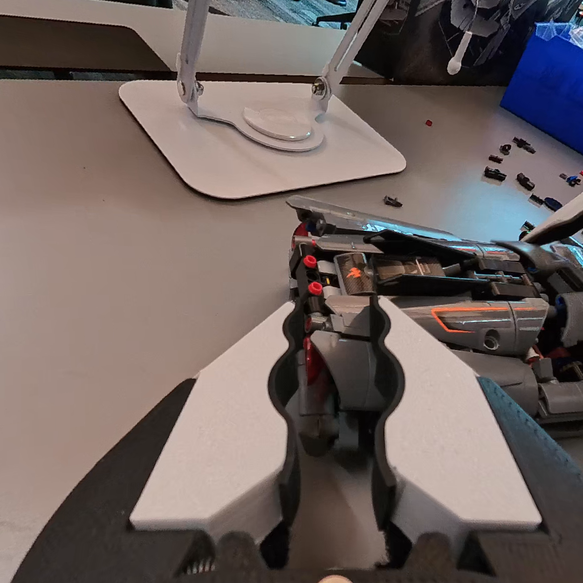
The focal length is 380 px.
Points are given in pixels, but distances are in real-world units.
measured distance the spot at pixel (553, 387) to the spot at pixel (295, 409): 12.2 centimetres
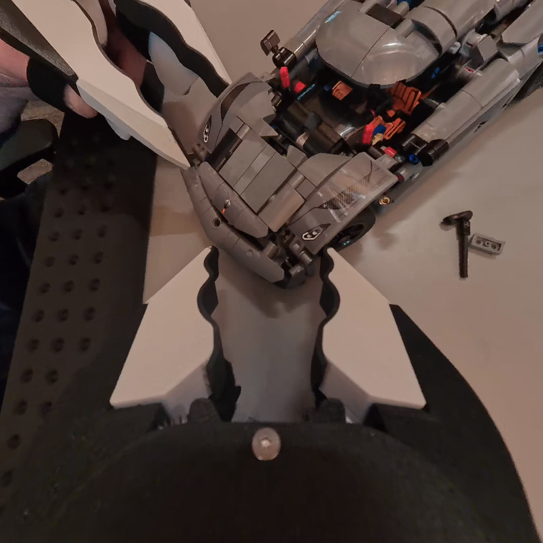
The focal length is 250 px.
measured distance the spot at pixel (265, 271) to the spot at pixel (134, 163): 16.2 centimetres
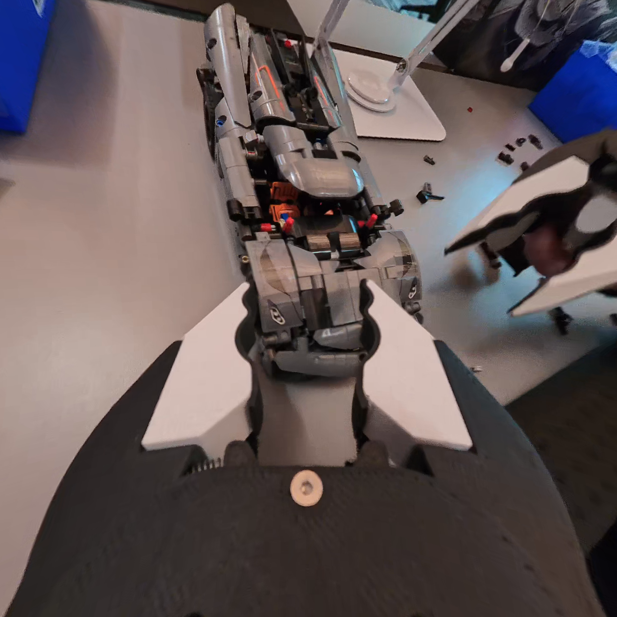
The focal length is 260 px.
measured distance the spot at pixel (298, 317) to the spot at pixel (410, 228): 19.7 centimetres
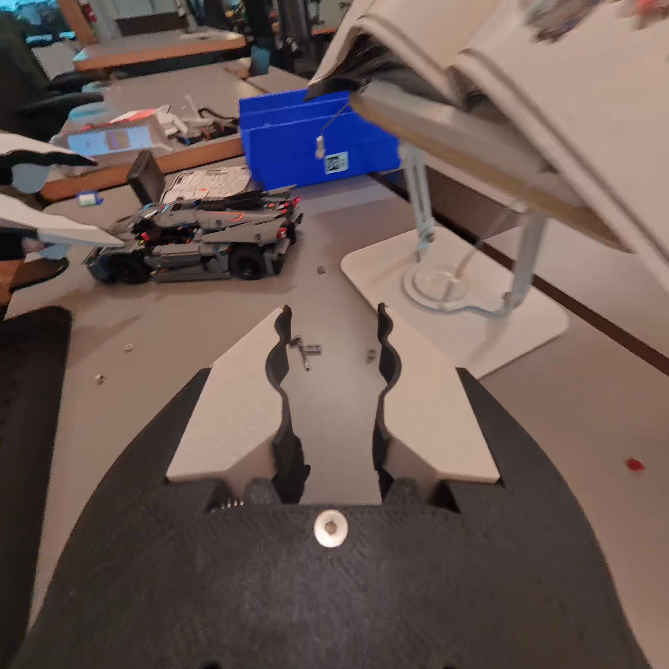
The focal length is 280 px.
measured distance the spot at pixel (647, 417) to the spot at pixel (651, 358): 6.9 centimetres
